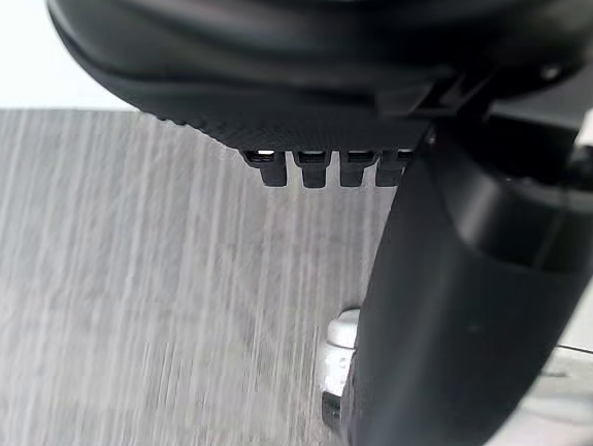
Looking through the camera, pixel 160,312 is about 0.63 m away.
The camera is separated from pixel 548,188 by 0.04 m.
Pixel 421,422 has a depth from the camera of 0.07 m.
The z-distance from the camera to pixel 553,402 is 0.11 m.
The camera is separated from pixel 414,133 by 0.06 m.
Pixel 10,261 appears at a camera distance of 0.68 m.
The distance between the lens and pixel 363,10 is 0.04 m.
The straight-line distance between pixel 553,402 and pixel 421,422 is 0.09 m.
